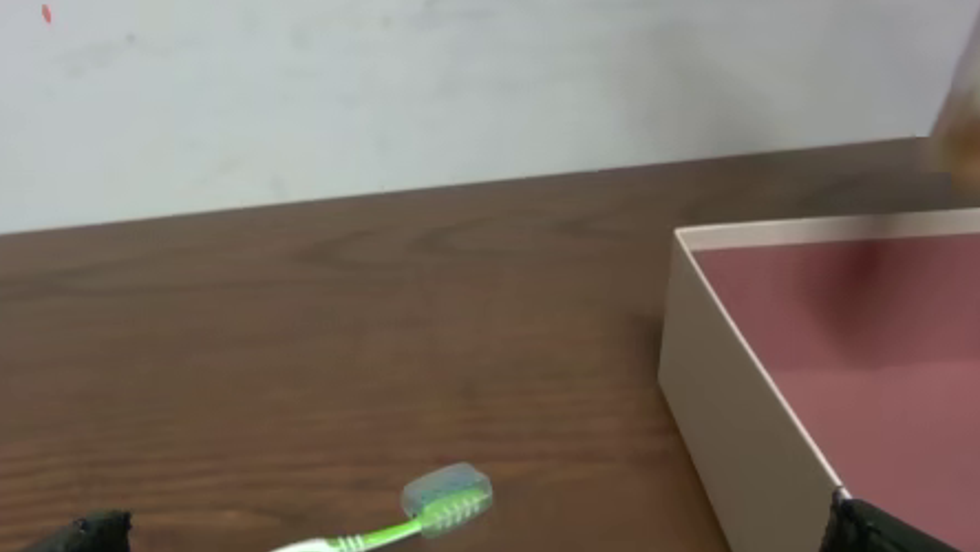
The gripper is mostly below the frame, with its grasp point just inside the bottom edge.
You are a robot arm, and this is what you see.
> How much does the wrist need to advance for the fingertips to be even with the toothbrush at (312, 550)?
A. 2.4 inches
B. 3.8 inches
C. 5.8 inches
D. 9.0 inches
C. 5.8 inches
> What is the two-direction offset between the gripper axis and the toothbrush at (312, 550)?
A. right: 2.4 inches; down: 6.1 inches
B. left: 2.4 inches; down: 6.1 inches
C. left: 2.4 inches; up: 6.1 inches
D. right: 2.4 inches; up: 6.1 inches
B. left: 2.4 inches; down: 6.1 inches
